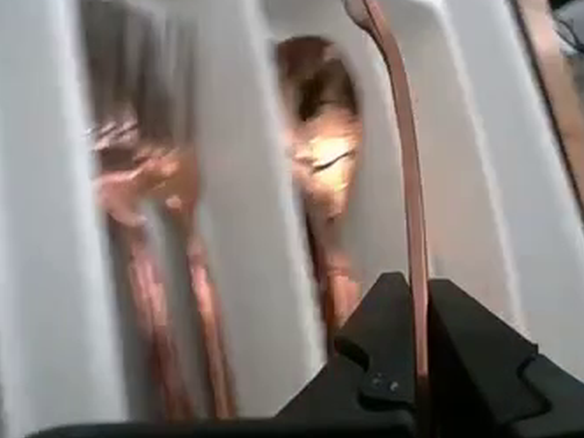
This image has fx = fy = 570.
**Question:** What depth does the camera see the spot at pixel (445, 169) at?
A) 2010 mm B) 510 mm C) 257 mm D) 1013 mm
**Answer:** C) 257 mm

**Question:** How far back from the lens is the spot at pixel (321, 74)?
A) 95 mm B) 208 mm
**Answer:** B) 208 mm

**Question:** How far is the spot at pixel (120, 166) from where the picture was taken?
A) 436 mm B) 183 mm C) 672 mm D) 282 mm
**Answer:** B) 183 mm

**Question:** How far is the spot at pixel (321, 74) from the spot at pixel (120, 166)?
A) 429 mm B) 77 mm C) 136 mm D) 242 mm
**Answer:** B) 77 mm

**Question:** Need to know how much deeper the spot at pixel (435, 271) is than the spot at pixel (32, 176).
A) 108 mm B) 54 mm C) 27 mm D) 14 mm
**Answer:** A) 108 mm

